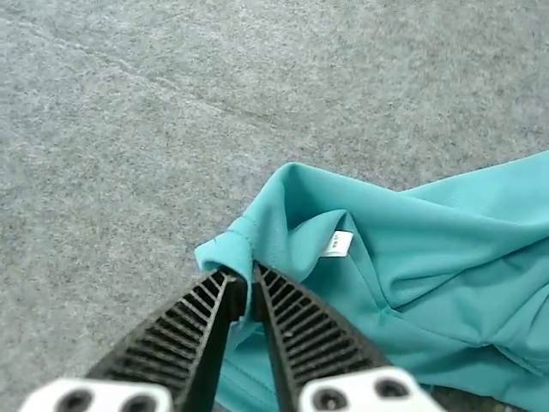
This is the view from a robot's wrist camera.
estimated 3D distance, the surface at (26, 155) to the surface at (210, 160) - 11.7cm.
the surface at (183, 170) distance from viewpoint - 23.8cm.
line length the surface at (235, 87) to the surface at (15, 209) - 15.5cm.
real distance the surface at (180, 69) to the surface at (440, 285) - 21.1cm.
